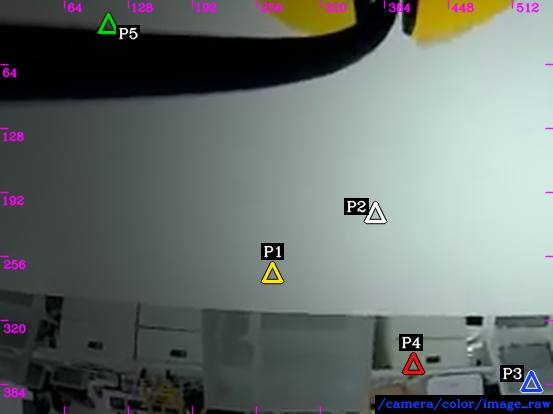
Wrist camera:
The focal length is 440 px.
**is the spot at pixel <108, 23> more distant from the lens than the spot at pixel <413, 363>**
No.

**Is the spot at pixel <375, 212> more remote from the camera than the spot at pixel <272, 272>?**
No.

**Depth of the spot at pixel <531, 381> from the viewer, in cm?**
183

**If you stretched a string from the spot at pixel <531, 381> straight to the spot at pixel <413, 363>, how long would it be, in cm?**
67

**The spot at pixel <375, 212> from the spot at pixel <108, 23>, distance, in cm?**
24

